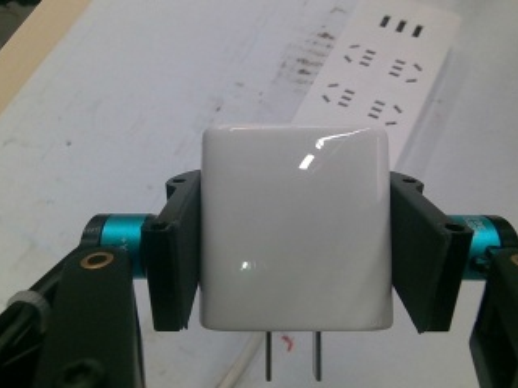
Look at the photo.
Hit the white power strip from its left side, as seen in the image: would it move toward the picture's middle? no
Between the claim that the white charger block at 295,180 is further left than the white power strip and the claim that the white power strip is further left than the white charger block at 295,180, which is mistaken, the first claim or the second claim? the second claim
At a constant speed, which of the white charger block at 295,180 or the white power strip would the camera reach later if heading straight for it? the white power strip
